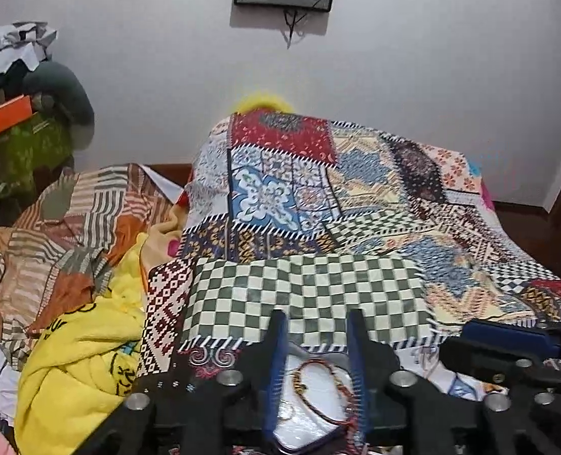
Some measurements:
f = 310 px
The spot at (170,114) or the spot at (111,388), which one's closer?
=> spot at (111,388)
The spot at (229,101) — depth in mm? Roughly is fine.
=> 1334
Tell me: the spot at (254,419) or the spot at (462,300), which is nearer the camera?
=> spot at (254,419)
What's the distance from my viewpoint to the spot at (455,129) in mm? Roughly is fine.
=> 1442
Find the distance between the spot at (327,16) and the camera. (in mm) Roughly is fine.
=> 1110
